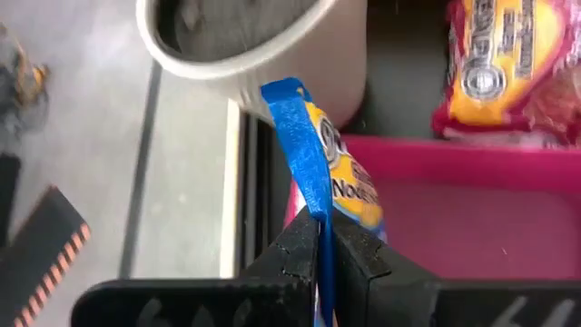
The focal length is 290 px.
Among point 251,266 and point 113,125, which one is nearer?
point 251,266

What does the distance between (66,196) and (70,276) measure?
1.427 ft

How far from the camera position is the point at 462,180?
20.1 centimetres

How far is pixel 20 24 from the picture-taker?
7.457 feet

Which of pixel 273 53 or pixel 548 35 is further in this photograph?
pixel 548 35

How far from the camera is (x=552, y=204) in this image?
18.7 centimetres

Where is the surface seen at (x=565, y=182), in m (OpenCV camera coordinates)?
(0.161, 0.009, 0.172)

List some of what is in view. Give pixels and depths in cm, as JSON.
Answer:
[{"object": "pink bin", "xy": [472, 204], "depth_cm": 20.2}]

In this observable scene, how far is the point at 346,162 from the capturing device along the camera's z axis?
0.12 meters

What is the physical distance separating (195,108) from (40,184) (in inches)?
44.09

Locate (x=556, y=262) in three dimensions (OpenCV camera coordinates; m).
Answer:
(0.162, 0.060, 0.179)

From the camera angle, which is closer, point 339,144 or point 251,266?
point 251,266

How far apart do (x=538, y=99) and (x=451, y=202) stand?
0.08 meters

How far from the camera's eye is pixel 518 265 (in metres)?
0.18

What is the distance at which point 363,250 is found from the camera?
0.230ft

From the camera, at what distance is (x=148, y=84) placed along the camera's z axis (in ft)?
5.26

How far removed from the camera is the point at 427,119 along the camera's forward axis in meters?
0.23

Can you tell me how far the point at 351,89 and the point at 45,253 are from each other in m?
1.99
